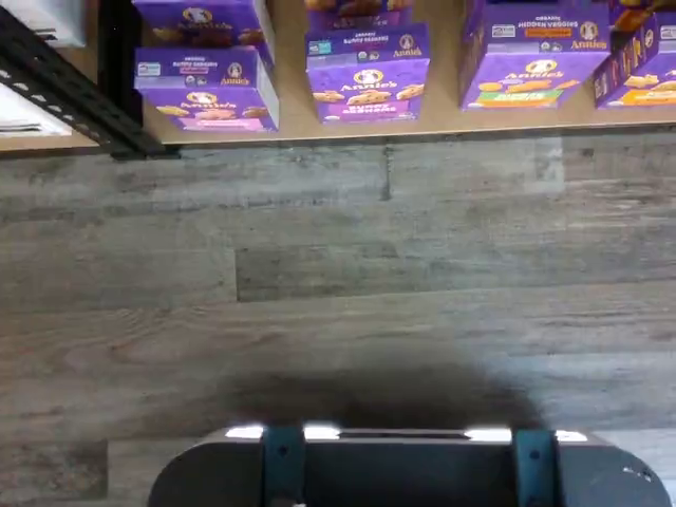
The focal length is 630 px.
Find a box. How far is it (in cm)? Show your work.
Position in the image: (367, 74)
Endpoints: (309, 77), (427, 70)
Size in the image = √((427 - 309)² + (77 - 70)²) = 118 px
Real size ≈ 13.7 cm
Depth = focal length · real size / size in the image = 630 · 13.7 / 118 = 73.1 cm
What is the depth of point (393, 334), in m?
0.949
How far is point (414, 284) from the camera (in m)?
0.955
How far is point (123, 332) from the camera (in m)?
0.970
